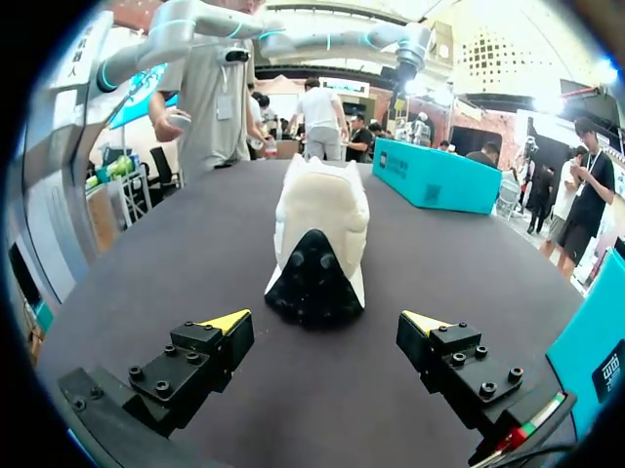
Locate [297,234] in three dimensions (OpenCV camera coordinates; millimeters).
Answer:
(-20, -4, 139)

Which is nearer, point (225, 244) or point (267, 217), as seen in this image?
point (225, 244)

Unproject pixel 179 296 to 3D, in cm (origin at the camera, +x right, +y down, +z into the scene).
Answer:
(-15.6, 6.1, 17.1)

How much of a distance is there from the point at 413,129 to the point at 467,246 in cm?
488.7

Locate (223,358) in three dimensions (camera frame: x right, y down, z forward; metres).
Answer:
(-0.045, 0.052, 0.070)

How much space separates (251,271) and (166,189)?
1.974 metres

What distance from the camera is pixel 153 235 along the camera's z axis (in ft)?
0.880

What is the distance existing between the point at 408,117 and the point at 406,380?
6.616m

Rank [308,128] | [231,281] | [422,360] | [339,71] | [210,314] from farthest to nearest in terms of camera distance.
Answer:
[339,71] → [308,128] → [231,281] → [210,314] → [422,360]

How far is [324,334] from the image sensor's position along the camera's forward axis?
159 millimetres

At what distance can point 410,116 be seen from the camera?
196.68 inches

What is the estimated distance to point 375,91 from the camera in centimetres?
547.3

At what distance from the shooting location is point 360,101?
5698mm

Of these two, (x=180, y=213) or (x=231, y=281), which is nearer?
(x=231, y=281)

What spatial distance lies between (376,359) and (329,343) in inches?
1.58

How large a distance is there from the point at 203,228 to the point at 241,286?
16.8 centimetres

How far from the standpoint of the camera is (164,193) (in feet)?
4.864

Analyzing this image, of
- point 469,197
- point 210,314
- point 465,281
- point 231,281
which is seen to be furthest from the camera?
point 469,197

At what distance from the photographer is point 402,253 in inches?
10.92

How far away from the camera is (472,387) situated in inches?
1.48

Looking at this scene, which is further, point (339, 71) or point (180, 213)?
point (339, 71)

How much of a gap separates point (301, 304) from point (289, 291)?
15mm

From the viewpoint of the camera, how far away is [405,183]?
1.617ft
